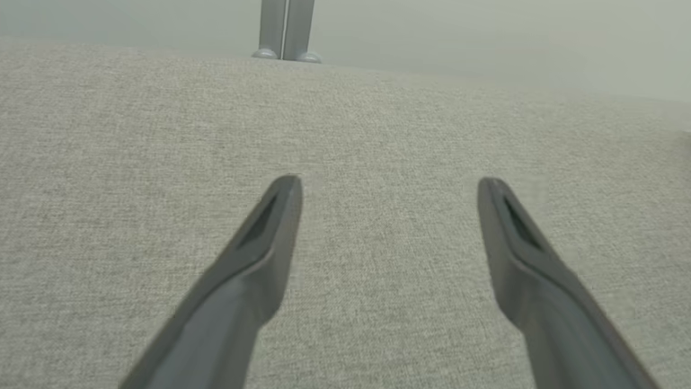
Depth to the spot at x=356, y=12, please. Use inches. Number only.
25.0
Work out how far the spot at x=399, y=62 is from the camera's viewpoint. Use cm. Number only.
69.9
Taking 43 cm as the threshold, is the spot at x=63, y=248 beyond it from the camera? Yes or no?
no
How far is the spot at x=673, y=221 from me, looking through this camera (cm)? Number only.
27.2
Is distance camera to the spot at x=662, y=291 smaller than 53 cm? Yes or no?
yes
